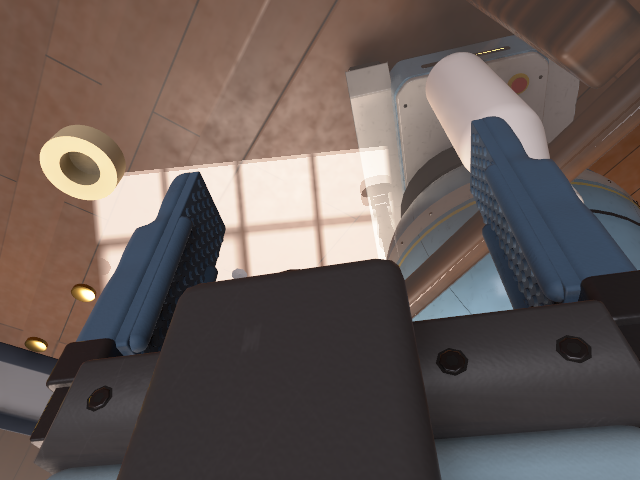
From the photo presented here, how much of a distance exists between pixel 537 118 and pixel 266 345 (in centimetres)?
27.5

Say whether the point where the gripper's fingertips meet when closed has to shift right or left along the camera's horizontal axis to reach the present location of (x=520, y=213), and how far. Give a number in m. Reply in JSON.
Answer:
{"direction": "right", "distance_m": 0.042}

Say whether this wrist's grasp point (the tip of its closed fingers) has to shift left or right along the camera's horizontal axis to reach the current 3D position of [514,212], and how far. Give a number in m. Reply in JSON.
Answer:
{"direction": "right", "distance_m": 0.041}

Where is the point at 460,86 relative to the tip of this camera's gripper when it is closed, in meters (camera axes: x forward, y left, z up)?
(0.156, -0.097, 0.090)

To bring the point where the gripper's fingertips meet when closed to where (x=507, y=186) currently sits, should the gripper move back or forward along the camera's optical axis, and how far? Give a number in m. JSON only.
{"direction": "back", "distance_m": 0.045}

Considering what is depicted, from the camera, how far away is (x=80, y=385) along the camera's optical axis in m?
0.079

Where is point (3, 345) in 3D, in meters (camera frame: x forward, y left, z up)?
(0.592, 0.437, -0.146)

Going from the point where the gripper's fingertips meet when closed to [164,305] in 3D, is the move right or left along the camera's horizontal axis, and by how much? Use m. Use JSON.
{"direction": "left", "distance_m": 0.049}

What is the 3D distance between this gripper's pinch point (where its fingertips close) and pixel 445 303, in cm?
63.9

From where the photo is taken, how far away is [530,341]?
2.62 inches

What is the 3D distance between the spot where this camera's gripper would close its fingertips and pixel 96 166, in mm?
354

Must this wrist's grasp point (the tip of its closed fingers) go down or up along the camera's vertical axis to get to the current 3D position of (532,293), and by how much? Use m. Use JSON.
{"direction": "down", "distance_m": 0.035}

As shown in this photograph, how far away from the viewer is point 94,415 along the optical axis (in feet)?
0.241

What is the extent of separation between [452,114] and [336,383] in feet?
0.974

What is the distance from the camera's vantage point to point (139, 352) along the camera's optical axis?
0.338 feet

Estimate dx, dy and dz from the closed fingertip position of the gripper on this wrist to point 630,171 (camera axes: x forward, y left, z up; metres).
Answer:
(1.179, -0.963, 0.192)

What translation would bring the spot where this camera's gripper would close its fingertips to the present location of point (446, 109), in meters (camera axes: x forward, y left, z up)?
(0.161, -0.088, 0.075)

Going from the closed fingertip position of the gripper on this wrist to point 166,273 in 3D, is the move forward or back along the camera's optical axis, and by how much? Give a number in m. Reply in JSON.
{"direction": "back", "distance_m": 0.040}

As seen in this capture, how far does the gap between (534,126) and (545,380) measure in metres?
0.238

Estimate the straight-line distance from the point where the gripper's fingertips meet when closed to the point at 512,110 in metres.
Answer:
0.167
